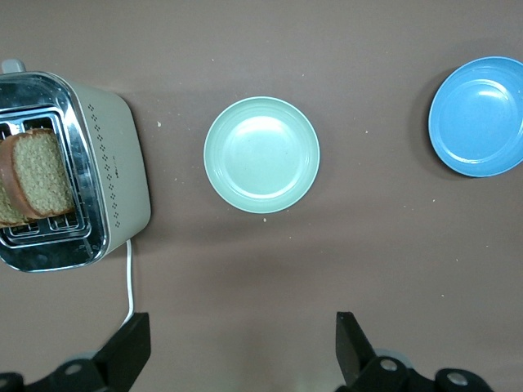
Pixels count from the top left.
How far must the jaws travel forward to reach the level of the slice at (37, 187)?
roughly 210 mm
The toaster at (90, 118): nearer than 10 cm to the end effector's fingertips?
no
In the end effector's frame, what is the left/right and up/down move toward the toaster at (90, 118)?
left 214 mm / up 144 mm
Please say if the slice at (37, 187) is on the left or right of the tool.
left
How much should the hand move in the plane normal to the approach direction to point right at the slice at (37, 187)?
left 258 mm / up 58 mm
